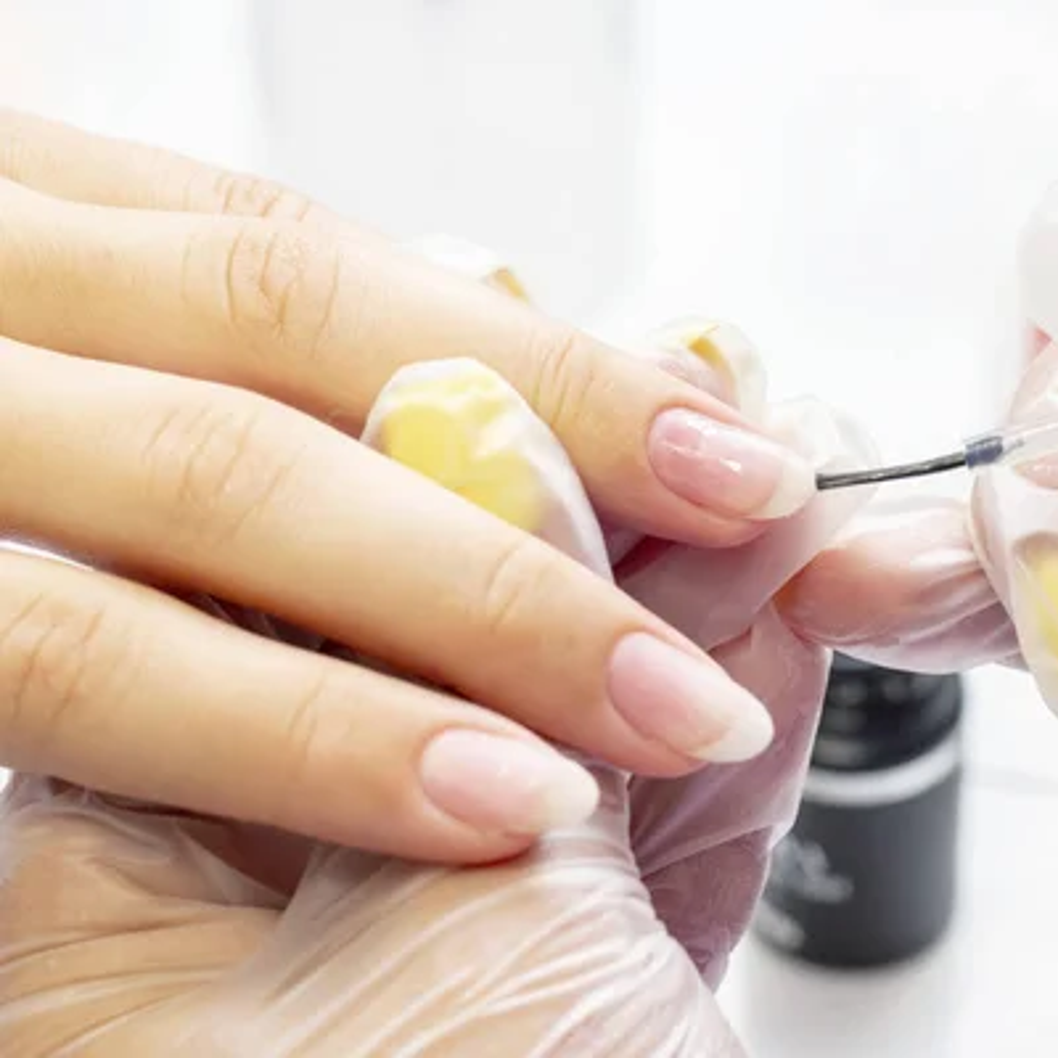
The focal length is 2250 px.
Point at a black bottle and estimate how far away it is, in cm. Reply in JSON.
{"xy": [871, 823], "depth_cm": 30.5}
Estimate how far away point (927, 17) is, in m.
0.415
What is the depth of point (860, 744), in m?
0.298
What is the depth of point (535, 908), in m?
0.192
